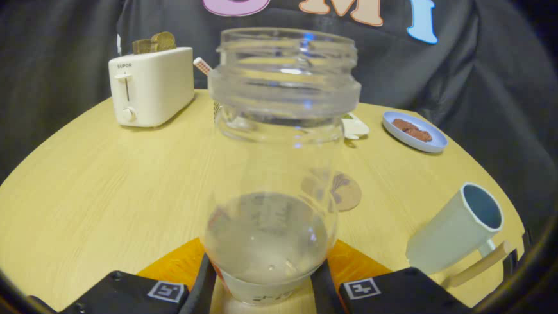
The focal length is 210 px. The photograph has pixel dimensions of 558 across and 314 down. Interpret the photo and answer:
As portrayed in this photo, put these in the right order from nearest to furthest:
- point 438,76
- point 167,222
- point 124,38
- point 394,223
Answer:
point 167,222
point 394,223
point 124,38
point 438,76

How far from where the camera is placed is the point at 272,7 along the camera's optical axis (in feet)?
1.83

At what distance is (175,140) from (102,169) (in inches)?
5.39

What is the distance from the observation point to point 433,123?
83.9cm

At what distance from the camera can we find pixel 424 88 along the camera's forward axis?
29.20 inches

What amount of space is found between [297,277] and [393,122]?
548 millimetres

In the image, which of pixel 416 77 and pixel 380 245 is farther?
pixel 416 77

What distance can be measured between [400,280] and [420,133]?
0.52m

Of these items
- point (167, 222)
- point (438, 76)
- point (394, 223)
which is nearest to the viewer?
point (167, 222)

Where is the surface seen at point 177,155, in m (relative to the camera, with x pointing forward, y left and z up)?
(0.291, 0.152, 0.002)

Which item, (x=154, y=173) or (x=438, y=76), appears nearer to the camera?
(x=154, y=173)

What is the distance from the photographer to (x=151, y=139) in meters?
0.32

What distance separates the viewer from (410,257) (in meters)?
0.18

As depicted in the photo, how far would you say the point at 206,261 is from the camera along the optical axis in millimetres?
98

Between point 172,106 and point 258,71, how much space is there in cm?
38.3

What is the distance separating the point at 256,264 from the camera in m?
0.08

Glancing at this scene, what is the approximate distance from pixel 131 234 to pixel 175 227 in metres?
0.05

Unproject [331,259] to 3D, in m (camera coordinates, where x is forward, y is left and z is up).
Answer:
(0.101, -0.030, -0.065)

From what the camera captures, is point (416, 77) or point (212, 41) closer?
point (212, 41)

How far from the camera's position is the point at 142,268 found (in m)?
0.13

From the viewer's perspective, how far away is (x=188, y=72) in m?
0.40

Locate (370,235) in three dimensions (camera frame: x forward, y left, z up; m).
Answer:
(0.208, -0.105, -0.103)

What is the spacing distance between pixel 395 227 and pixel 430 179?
17.6cm
